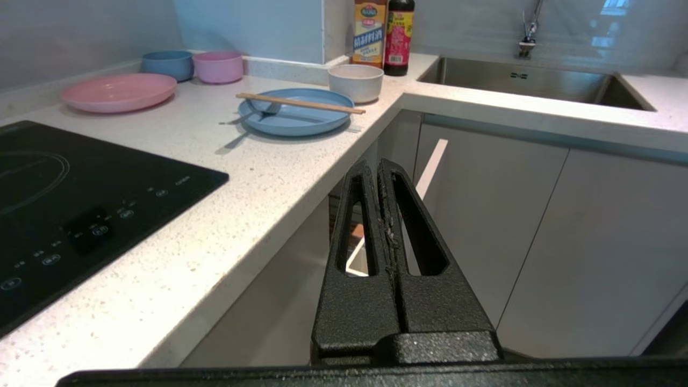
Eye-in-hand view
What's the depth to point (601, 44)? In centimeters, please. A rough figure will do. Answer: 101 cm
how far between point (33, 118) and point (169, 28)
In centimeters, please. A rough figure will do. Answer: 41 cm
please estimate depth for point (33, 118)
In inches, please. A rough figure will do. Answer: 22 in
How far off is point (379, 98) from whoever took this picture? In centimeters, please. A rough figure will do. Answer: 71 cm
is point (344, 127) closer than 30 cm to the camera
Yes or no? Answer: no
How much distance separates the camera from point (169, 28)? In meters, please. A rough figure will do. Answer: 0.85 m
